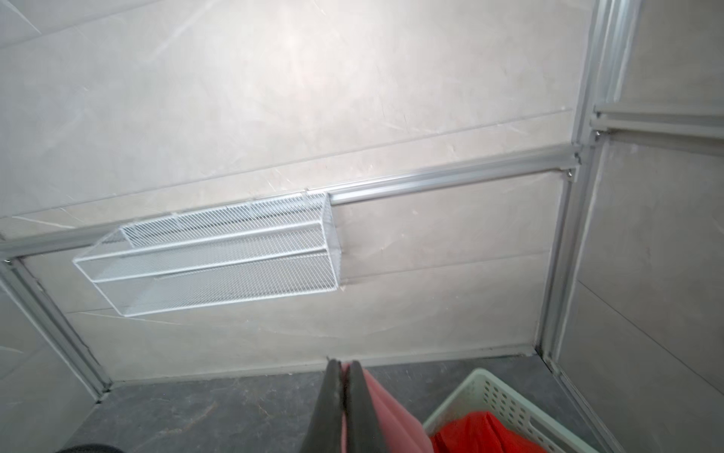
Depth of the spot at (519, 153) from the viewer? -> 44.0 cm
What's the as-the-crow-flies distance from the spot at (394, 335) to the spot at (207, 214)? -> 49.3 cm
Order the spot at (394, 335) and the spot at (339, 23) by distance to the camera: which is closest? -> the spot at (339, 23)
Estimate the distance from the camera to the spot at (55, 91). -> 43.4 cm
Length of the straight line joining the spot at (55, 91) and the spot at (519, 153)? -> 80.3 cm
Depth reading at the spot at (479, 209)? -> 48.6 cm
